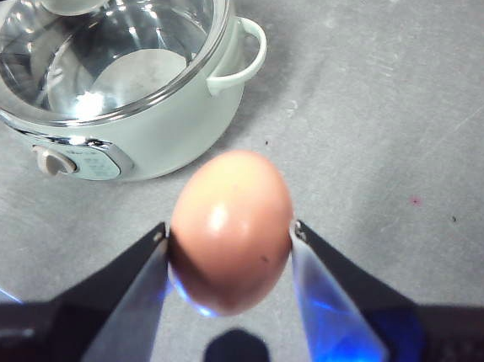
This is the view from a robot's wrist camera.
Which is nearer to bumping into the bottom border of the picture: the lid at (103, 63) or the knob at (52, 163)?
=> The knob
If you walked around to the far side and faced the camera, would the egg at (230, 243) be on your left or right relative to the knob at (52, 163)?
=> Left
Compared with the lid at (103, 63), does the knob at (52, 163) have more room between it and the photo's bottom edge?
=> No
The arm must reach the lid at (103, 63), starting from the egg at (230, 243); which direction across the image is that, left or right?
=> Left
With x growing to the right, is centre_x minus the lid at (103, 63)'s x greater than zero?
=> Yes
